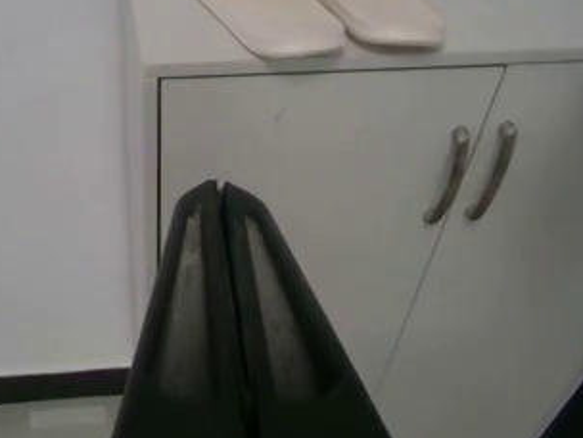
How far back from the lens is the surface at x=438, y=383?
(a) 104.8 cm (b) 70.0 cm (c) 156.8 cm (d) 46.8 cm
(b)
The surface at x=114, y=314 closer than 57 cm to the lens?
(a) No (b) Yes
(a)
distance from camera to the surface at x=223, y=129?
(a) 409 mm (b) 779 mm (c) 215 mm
(a)
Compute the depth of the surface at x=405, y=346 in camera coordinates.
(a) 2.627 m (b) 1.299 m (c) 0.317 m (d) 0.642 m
(d)
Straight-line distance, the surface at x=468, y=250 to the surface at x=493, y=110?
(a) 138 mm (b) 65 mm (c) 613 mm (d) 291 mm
(a)
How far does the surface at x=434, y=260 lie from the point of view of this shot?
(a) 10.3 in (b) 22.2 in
(b)
